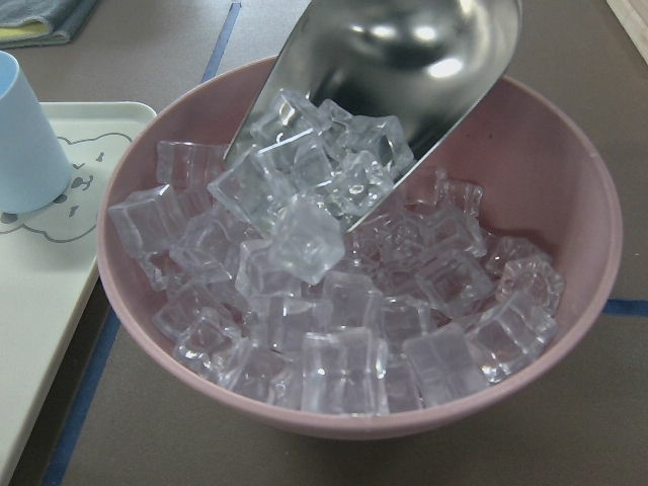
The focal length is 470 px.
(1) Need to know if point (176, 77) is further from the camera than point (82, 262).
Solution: Yes.
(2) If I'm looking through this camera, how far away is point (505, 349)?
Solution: Approx. 0.18 metres.
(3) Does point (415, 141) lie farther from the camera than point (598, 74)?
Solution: No.
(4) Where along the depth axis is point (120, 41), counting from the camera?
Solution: Approx. 0.45 metres.
